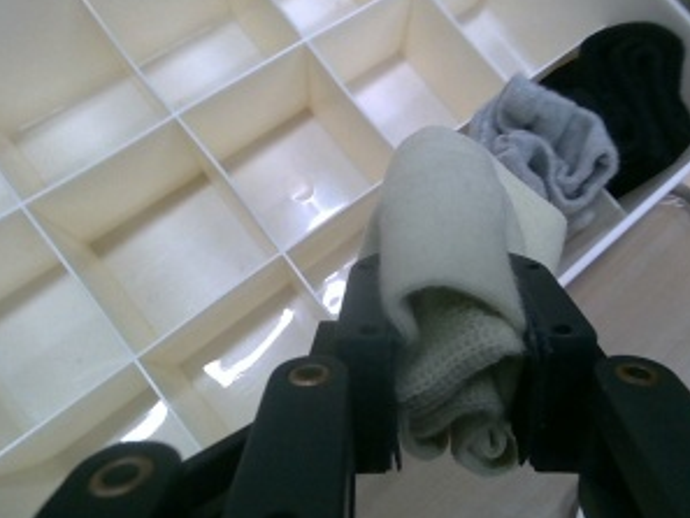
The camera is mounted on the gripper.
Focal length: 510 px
what depth is the black sock at pixel (635, 89) at
Report lengths in cm. No need to be exact. Say it as you would aloud.
Eighteen centimetres
Estimate depth: the grey sock at pixel (554, 147). Report lengths in cm. No need to be exact. Say it as you would aloud.
Eighteen centimetres
From where this photo was taken, how far away is the spot at (163, 368)? Report lengths in cm. No need to be exact. Say it as you would aloud.
Eighteen centimetres
depth of the cream rolled sock at pixel (451, 272)
Report lengths in cm. No need to be exact. Say it as you would aloud.
Eight centimetres
